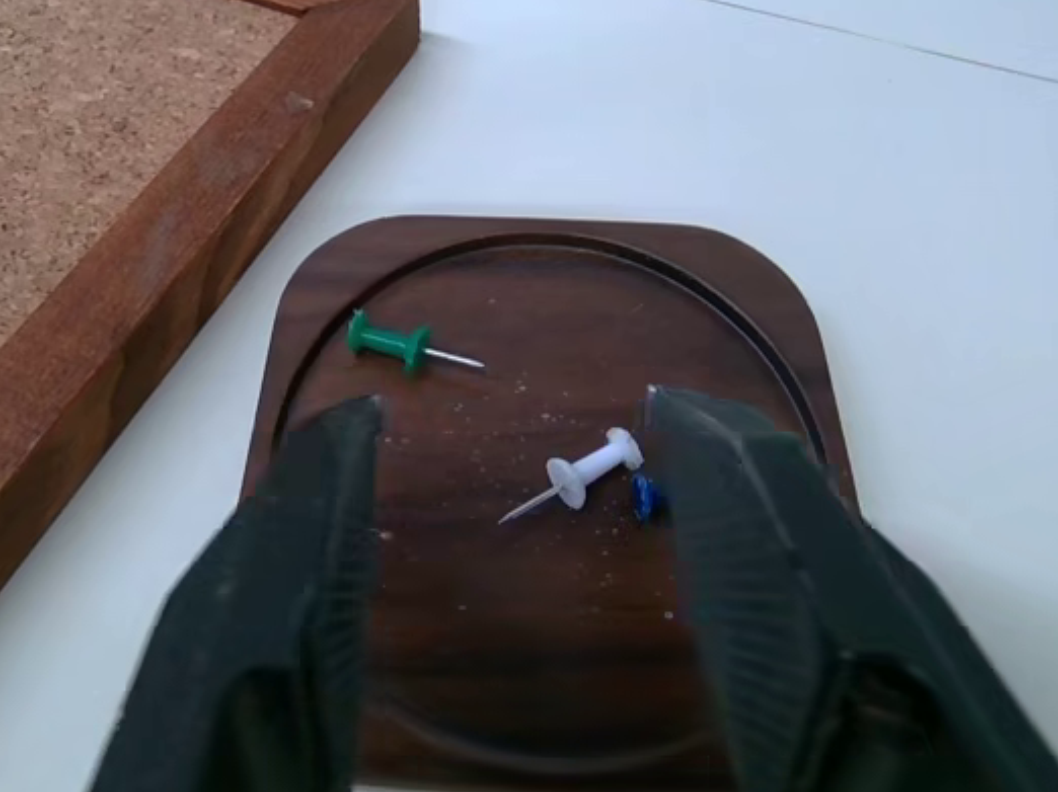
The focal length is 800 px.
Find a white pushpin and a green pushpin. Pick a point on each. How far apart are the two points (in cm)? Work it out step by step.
White pushpin: pixel (568, 477), depth ≈ 11.6 cm
Green pushpin: pixel (412, 349), depth ≈ 12.7 cm
Gap across the image ≈ 2.9 cm
Depth gap = 12.7 − 11.6 = 1.1 cm
Total distance = √(gap across the image² + depth gap²) = √(2.9² + 1.1²) = 3.1 cm
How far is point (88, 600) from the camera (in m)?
0.116
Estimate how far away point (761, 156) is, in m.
0.161
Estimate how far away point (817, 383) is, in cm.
12.3
